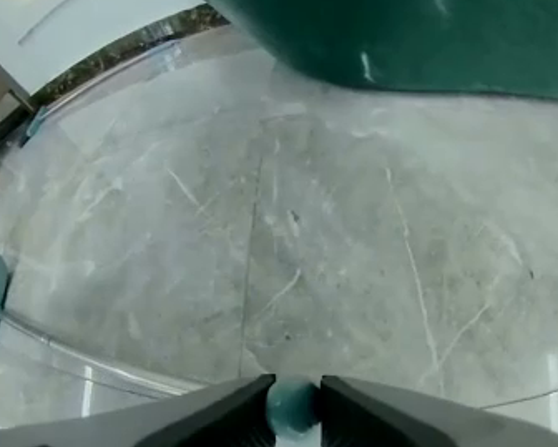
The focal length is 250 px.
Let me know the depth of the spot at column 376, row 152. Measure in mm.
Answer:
320
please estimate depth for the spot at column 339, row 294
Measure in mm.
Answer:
234
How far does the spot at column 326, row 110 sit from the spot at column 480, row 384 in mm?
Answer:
411
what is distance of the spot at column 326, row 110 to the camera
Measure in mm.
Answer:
387
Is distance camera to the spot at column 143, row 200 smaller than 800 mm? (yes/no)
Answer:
Yes.
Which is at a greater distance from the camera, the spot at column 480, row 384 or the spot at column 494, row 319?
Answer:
spot at column 494, row 319
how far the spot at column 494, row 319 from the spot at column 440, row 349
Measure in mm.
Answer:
66
